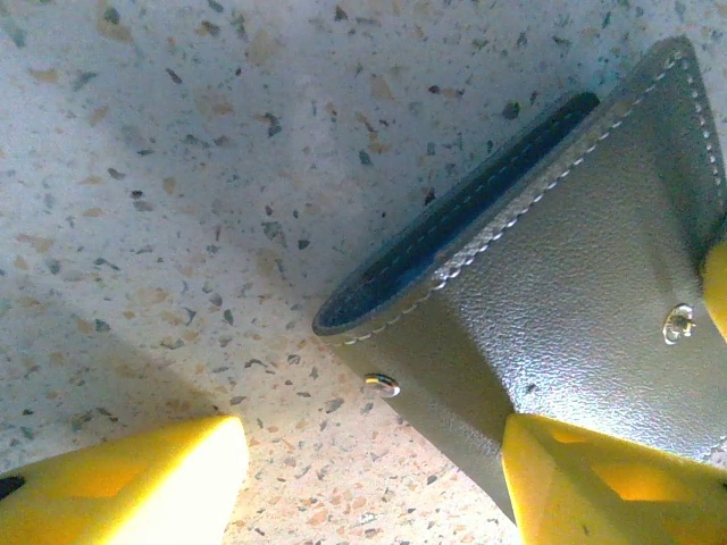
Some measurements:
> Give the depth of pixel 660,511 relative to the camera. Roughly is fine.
about 6cm
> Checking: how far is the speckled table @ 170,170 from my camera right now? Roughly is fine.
about 7cm
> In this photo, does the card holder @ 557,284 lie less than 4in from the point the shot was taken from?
yes
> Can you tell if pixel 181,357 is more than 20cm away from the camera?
no
